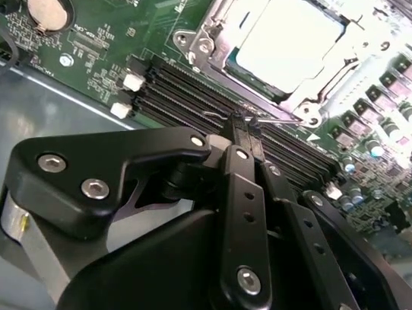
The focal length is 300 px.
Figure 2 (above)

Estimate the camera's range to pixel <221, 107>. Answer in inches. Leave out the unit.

7.3

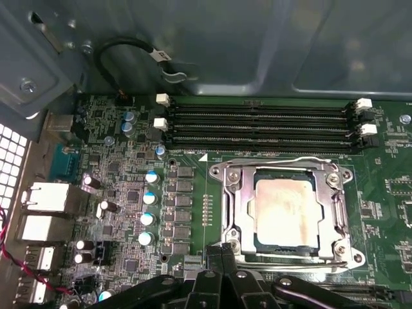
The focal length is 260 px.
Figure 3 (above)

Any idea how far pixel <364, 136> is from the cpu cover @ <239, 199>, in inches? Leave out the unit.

3.9

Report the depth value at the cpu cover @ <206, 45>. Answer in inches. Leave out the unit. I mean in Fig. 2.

6.3

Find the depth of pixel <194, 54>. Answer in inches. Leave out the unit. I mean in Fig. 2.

6.5

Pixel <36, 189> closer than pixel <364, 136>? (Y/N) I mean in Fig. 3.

Y

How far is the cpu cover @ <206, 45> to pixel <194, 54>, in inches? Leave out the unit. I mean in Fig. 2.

0.4

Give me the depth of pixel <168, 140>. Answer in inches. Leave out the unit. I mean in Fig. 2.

4.1

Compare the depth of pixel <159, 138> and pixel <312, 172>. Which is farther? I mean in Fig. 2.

pixel <312, 172>

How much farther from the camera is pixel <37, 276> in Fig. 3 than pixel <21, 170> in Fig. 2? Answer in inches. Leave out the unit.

2.8

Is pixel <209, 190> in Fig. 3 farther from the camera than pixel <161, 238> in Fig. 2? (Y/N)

Y

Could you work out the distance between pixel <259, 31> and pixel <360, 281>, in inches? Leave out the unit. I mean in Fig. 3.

6.6

